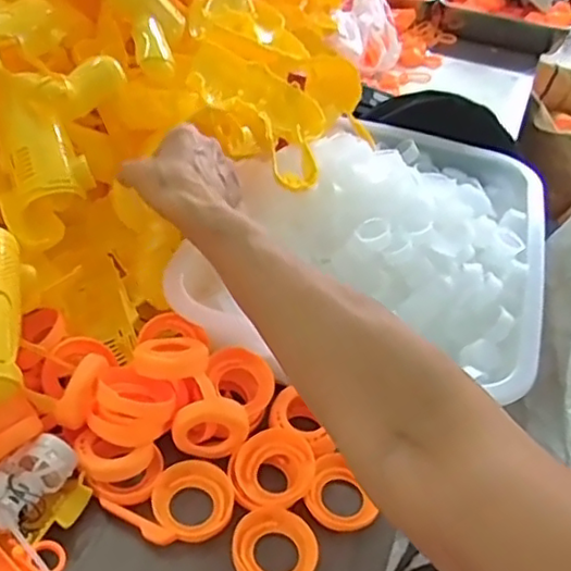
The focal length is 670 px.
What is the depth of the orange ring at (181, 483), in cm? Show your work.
Opposite edges: (151, 500), (234, 500)
True size ~ 6.1 cm
Size in the image = 234 - 151 = 83 px
Distance from the camera = focal length * true size / size in the image = 670 * 6.1 / 83 = 49.2 cm
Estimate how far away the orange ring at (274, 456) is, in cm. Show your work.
Opposite edges: (229, 467), (315, 467)
True size ~ 6.4 cm
Size in the image = 315 - 229 = 86 px
Distance from the camera = focal length * true size / size in the image = 670 * 6.4 / 86 = 49.9 cm
